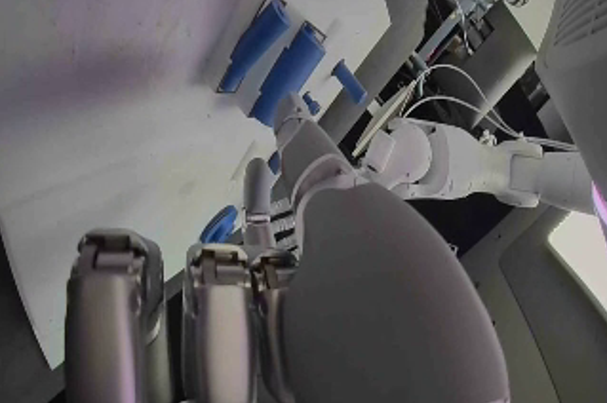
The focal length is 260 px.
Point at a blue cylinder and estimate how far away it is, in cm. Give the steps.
Location: (292, 69)
Edge pixels: (259, 118), (316, 33)
Size in pixels = √((316 - 259)² + (118 - 33)²) = 102 px
Actual size ≈ 5.9 cm
Depth = focal length × actual size / size in pixels = 260 × 5.9 / 102 = 15.0 cm
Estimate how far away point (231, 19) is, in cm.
11.6
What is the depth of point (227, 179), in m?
0.265
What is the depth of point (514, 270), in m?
2.481
